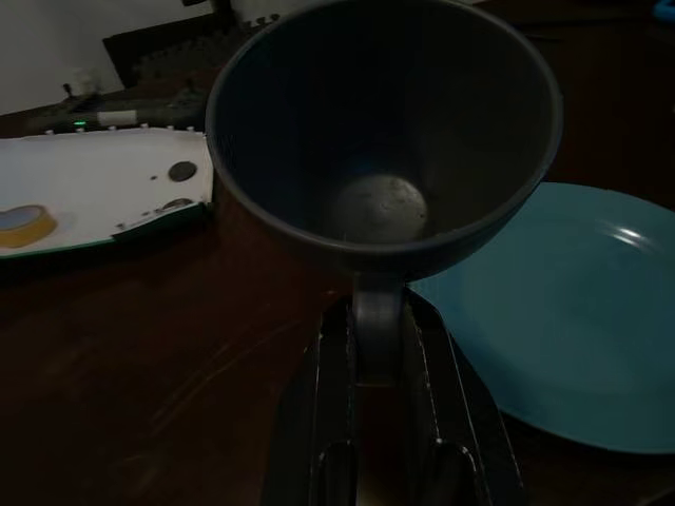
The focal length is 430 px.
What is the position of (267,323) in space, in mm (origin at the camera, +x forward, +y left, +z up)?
(291, 51, -48)

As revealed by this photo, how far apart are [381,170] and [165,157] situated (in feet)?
1.117

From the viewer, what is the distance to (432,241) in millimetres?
83

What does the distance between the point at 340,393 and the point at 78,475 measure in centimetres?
23.2

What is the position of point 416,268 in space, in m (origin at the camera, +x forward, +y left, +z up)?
(0.094, -0.016, -0.004)

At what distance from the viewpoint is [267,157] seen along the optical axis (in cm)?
13.0

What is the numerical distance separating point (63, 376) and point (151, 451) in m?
0.089

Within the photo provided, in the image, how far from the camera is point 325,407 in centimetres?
7.1

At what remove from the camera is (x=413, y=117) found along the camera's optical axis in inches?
5.83

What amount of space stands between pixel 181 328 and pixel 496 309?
0.684 ft

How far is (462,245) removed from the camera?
0.089 metres

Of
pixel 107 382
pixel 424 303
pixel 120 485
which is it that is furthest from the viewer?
pixel 107 382

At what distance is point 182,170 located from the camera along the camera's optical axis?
424 millimetres

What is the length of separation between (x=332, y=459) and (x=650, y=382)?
9.13 inches

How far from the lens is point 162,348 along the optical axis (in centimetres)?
28.5

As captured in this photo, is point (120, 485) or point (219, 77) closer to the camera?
point (219, 77)

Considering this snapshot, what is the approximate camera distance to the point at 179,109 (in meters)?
0.458

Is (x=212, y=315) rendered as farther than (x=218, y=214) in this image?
No

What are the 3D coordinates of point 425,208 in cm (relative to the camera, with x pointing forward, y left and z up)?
(15.7, -3.0, 1.6)

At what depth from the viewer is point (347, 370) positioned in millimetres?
79

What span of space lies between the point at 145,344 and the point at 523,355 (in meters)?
0.240

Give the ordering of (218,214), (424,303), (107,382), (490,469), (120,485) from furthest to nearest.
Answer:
1. (218,214)
2. (107,382)
3. (120,485)
4. (424,303)
5. (490,469)

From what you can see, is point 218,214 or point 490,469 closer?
point 490,469
